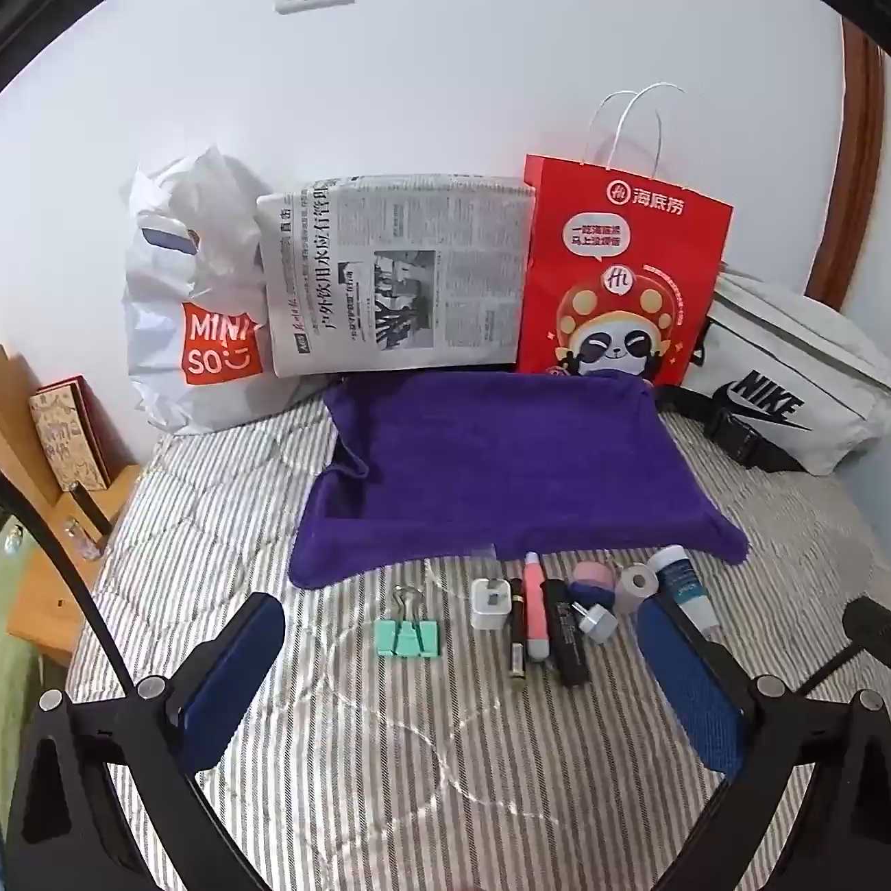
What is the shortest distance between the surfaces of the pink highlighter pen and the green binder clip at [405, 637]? Roughly 6 centimeters.
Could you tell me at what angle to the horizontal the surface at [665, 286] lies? Roughly 82 degrees.
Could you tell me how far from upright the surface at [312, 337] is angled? Roughly 40 degrees.
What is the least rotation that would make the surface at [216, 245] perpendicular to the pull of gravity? Roughly 90 degrees.
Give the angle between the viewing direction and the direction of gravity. Roughly 49 degrees.
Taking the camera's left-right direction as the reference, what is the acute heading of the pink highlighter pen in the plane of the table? Roughly 88 degrees.
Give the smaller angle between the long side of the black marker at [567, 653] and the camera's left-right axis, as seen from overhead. Roughly 83 degrees.
